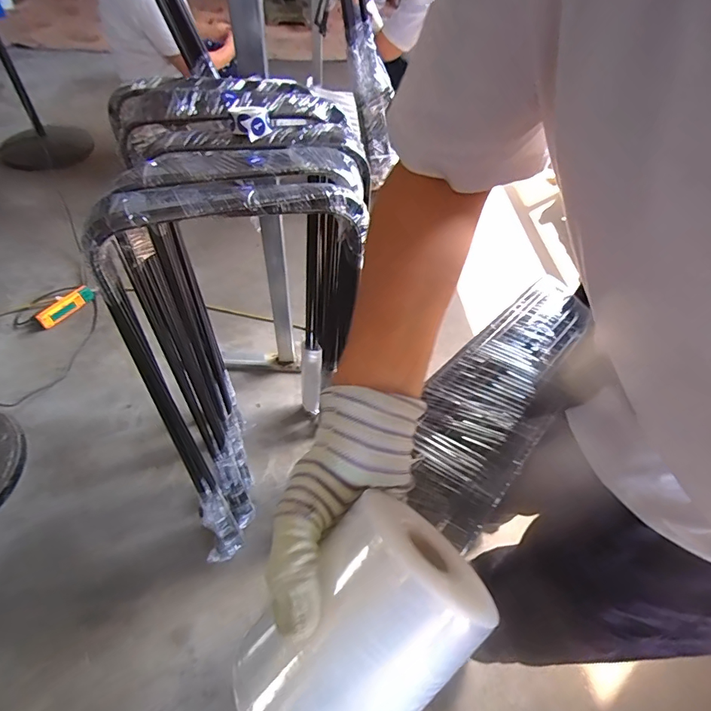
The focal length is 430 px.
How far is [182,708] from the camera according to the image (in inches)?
33.40

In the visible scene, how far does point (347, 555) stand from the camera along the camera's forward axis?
20.0 centimetres

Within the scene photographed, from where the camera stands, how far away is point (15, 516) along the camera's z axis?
1.04 metres

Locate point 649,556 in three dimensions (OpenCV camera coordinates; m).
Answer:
(0.264, 0.181, 0.387)

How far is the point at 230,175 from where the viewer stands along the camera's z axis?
0.55 meters

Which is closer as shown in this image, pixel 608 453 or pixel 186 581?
pixel 608 453

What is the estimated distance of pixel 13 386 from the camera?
1.28 m

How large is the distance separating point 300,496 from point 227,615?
0.91 metres

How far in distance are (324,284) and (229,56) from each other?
146.5cm

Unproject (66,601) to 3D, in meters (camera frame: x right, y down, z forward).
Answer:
(-0.642, 0.547, 0.959)

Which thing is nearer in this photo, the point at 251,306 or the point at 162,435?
the point at 162,435

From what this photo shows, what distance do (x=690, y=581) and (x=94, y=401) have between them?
138.5 centimetres

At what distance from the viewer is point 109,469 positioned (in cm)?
114.1

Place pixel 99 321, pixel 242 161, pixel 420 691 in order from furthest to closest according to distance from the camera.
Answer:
pixel 99 321, pixel 242 161, pixel 420 691

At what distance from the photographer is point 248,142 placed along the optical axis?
605 mm

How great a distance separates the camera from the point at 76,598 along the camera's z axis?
967 millimetres

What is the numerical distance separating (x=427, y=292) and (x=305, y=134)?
0.47 meters

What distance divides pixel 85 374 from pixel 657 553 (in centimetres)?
144.3

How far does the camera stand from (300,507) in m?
0.21

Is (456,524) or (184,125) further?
(184,125)

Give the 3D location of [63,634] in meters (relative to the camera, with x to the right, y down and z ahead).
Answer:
(-0.627, 0.600, 0.927)

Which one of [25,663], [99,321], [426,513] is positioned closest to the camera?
[426,513]

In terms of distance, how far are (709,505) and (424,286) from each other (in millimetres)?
202
